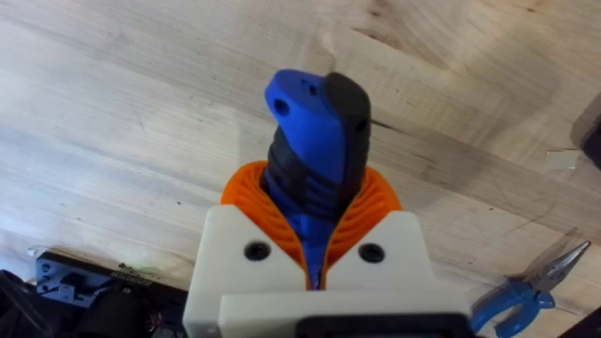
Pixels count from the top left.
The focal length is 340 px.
Input: Looking at this photo, what's the depth of the spot at 500,311?
Output: 0.391 metres
Input: How far away from the viewer does the spot at 124,247 sit?
Output: 0.372 metres
Input: Tell me which of the spot at 31,221 and the spot at 143,54 sits nearer to the lens.
Output: The spot at 143,54
Input: Which of these two is further from the camera: the spot at 28,45, the spot at 563,256?
Output: The spot at 563,256
Input: distance from the spot at 390,13 to the spot at 563,256?
Output: 0.320 metres
Input: distance camera the spot at 390,13
Output: 0.247 metres
